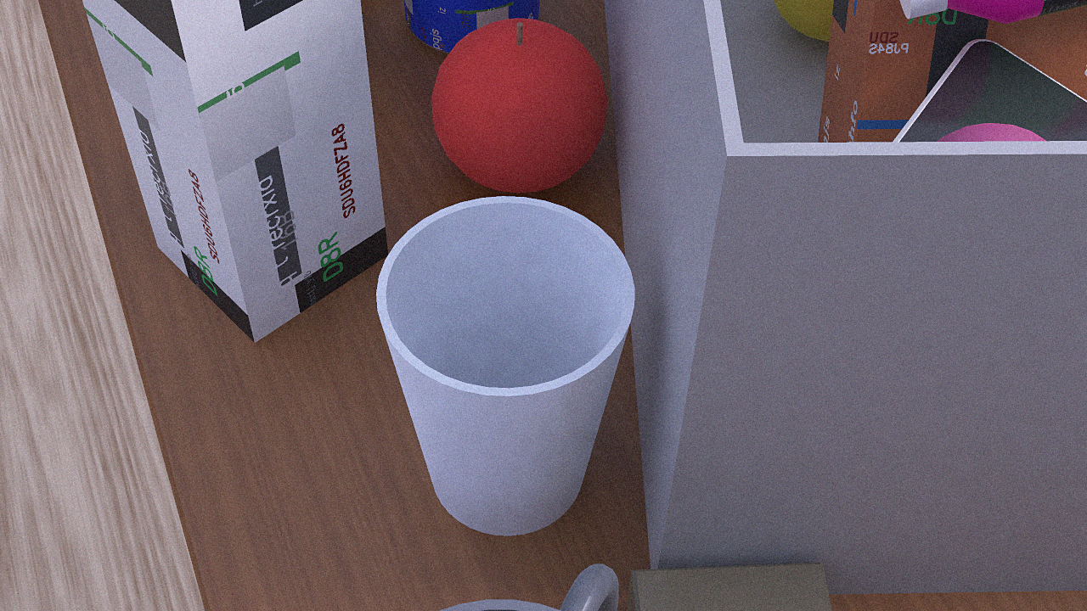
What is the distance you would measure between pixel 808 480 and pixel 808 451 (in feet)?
0.06

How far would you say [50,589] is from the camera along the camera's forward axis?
56.36 inches

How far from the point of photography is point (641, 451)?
52.5 centimetres

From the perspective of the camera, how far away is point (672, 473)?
16.87 inches

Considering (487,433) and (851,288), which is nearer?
(851,288)

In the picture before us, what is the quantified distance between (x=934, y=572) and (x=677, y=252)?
16.0 cm

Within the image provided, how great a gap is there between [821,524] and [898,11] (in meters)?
0.20

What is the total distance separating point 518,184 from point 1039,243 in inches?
10.82

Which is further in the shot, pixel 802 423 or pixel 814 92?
pixel 814 92

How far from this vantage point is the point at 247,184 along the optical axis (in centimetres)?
49.5

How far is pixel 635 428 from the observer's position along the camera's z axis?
21.00 inches

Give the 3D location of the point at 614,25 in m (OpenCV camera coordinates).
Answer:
(0.033, -0.128, 0.633)

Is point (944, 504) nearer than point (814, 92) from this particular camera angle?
Yes

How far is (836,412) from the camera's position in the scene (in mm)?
400

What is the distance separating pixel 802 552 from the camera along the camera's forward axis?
1.528 feet

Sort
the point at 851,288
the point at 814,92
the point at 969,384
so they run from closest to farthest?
the point at 851,288
the point at 969,384
the point at 814,92

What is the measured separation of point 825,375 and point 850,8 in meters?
0.22

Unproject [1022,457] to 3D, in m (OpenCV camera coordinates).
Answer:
(0.147, 0.047, 0.422)

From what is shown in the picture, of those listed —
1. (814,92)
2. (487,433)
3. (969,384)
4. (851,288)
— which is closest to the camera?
(851,288)

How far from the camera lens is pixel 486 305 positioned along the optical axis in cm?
49.4

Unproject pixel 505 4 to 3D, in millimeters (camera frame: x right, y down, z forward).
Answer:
(-18, -140, 643)

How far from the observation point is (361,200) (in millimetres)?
549

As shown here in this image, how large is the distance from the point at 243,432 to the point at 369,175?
11.1 centimetres
